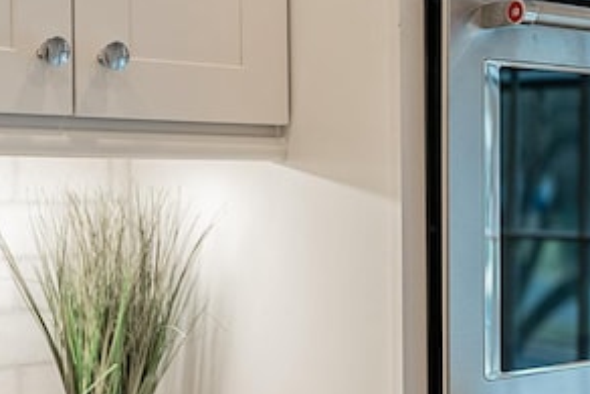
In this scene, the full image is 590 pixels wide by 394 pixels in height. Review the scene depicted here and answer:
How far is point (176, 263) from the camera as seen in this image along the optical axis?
1832mm

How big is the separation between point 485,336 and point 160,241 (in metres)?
0.54

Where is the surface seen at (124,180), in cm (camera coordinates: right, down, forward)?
(-27, -3, 196)

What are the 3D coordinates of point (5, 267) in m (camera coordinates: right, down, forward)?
(-0.43, 0.11, 1.87)

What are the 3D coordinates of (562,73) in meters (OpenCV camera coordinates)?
(0.36, -0.17, 1.63)

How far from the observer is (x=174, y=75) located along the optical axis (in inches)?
61.9

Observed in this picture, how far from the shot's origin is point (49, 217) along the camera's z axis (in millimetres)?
1899

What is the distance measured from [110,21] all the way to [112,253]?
40cm

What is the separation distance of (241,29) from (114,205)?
39 centimetres

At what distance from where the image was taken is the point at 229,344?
176 centimetres

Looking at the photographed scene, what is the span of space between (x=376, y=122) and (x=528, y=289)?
0.99ft

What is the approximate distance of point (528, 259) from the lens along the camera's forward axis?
5.21ft

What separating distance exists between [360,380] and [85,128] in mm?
461

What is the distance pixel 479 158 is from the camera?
153cm

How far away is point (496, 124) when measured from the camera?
1.55m

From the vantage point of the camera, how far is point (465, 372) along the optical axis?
1512mm

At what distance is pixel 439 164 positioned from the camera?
1506 mm

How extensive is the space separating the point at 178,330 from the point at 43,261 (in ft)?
0.80
